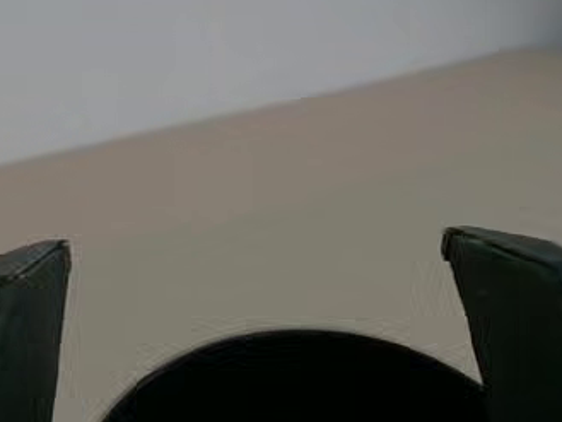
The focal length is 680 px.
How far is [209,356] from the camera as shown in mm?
194

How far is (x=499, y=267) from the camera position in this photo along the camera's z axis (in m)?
0.092

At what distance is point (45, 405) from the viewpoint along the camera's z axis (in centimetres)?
8.1

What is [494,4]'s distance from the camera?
2.763ft

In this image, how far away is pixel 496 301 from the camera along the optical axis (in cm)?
9.3
